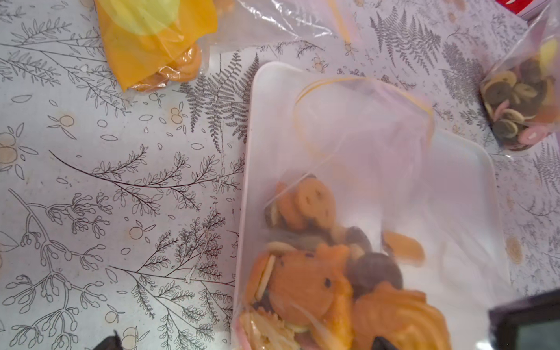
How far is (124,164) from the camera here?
18.6cm

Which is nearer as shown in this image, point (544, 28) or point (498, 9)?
point (544, 28)

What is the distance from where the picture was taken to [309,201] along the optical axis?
20.6cm

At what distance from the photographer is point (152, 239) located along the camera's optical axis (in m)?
0.181

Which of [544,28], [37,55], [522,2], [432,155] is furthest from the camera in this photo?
[522,2]

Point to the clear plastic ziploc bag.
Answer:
(362, 180)

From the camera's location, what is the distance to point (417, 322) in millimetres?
141

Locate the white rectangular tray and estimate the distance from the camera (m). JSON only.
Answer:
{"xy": [469, 180], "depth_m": 0.401}

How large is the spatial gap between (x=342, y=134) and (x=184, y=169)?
17.5 cm

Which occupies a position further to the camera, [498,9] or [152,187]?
[498,9]

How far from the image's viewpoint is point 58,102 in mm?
174

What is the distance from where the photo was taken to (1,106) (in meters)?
0.157

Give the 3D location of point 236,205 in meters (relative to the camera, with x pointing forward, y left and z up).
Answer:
(0.220, 0.038, -0.025)

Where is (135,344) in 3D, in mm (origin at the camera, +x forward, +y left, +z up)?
(159, 97, -106)

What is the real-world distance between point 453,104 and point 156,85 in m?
0.424

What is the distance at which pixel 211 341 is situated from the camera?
0.182 m

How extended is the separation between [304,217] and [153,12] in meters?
0.174

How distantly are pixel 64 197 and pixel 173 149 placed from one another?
81 mm

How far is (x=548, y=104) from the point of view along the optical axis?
0.434 metres
